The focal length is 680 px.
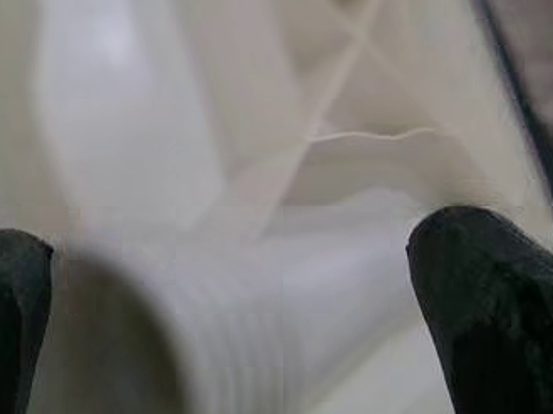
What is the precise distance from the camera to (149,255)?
96mm

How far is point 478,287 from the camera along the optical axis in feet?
0.282

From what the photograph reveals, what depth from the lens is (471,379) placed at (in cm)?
8.7

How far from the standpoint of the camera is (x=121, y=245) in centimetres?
9.6

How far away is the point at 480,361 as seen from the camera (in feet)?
0.278
